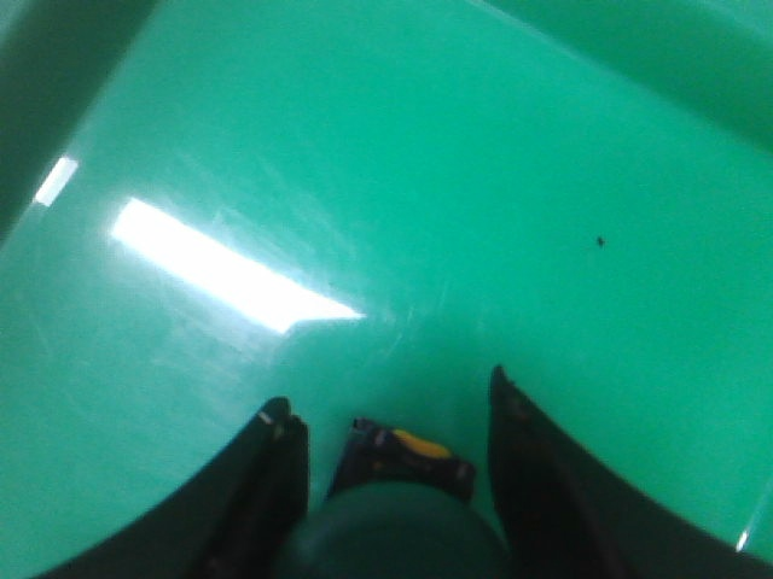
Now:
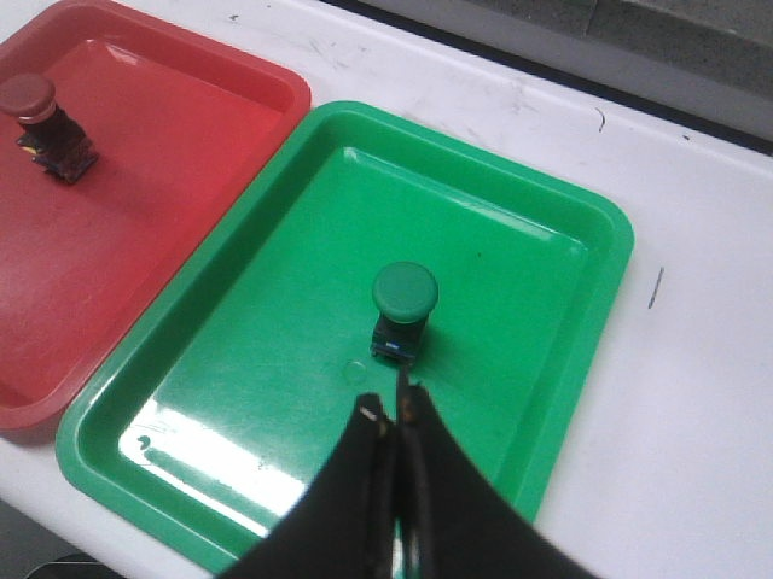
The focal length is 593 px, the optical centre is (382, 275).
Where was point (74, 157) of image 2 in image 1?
out of view
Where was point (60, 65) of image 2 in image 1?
out of view
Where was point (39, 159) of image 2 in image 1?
out of view
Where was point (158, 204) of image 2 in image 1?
out of view
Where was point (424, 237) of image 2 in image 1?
[454, 186]
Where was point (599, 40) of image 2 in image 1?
out of view
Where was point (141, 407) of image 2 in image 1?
out of view
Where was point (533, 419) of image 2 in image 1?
out of view
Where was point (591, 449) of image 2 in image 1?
out of view
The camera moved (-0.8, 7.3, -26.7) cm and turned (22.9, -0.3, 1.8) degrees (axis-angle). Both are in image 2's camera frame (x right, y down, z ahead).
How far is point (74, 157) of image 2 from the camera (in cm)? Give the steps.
In image 1: out of view, so can't triangulate
Estimated depth: about 44.1 cm
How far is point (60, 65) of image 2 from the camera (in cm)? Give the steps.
In image 1: out of view, so can't triangulate
Estimated depth: about 51.8 cm
